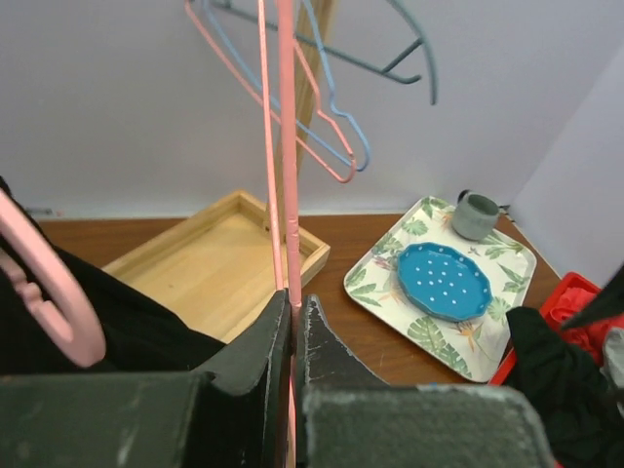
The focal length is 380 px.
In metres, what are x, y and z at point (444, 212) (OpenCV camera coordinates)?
(0.321, -0.064, 0.967)

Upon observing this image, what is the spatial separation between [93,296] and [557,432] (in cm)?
64.3

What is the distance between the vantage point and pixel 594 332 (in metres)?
0.669

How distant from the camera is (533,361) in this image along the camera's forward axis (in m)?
0.576

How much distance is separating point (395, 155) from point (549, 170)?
1.433 feet

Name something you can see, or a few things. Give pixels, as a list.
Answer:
- hanger (285, 146)

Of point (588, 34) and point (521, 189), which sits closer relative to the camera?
point (588, 34)

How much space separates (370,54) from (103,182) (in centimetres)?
55.3

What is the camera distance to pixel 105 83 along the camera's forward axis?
60.2cm

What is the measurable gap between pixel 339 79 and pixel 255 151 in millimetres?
213

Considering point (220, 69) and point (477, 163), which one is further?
point (477, 163)

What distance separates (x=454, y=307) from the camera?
0.721 meters

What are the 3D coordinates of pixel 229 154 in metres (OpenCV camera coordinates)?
(-0.175, -0.163, 0.751)

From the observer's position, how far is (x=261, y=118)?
0.715 metres

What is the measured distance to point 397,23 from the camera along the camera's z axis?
657mm

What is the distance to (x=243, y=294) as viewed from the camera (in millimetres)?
658

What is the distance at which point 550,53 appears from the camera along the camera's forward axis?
0.774m

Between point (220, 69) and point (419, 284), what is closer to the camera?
point (220, 69)
